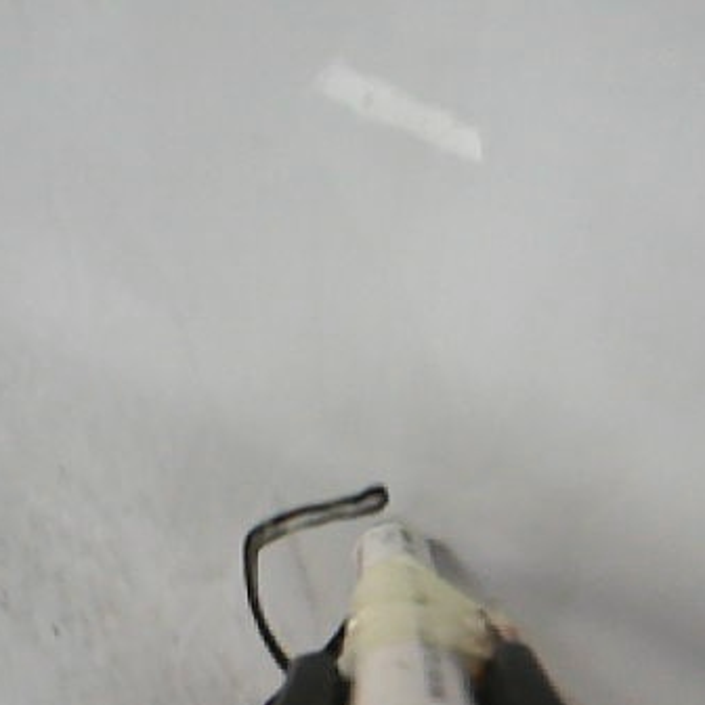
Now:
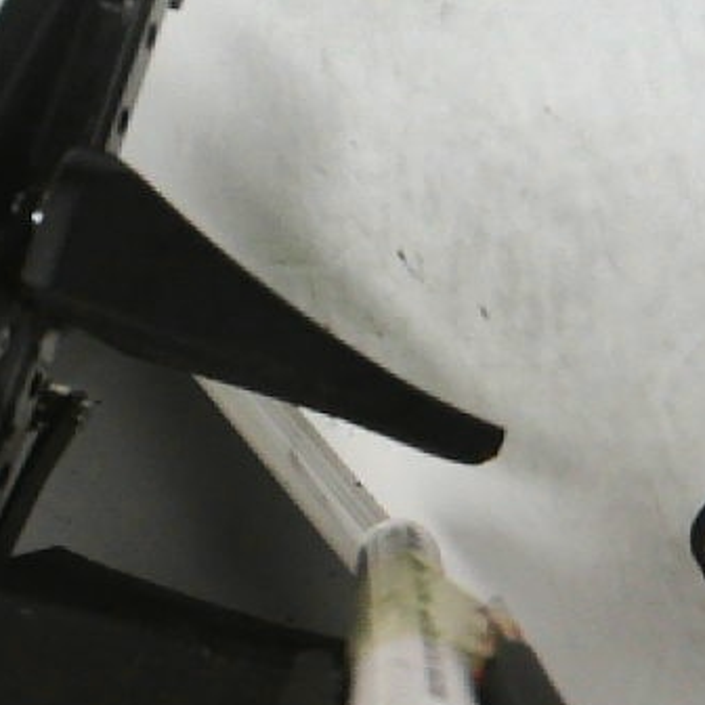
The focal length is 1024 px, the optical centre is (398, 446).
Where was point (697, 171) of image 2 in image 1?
[159, 506]
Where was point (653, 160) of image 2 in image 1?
[132, 501]
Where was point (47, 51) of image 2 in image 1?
moved
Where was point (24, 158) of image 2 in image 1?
out of view
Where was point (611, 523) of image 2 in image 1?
out of view
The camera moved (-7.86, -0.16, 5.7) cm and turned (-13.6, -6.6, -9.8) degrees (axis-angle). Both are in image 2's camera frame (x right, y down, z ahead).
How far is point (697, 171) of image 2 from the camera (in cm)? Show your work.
Match in image 1: (159, 506)
Lens distortion: small
Corrected for the turn = (159, 506) rotated by (13.6, 6.6, 9.8) degrees = (292, 231)
Shift in x = 292 - 697 = -405 px
Pixels from centre = 292 - 398 = -106 px
Depth = (focal length × move right - pixels from centre × move ahead) / shift = (1024 × (-7.86) - (-106) × 5.7) / (-405) = (-8048.64 - (-604.2)) / (-405) = -7444.44 / (-405) = 18.4 cm
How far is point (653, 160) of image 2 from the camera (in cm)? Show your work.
Match in image 1: (132, 501)
Lens distortion: small
Corrected for the turn = (132, 501) rotated by (13.6, 6.6, 9.8) degrees = (266, 222)
Shift in x = 266 - 653 = -387 px
Pixels from centre = 266 - 398 = -132 px
Depth = (focal length × move right - pixels from centre × move ahead) / shift = (1024 × (-7.86) - (-132) × 5.7) / (-387) = (-8048.64 - (-752.4)) / (-387) = -7296.24 / (-387) = 18.9 cm
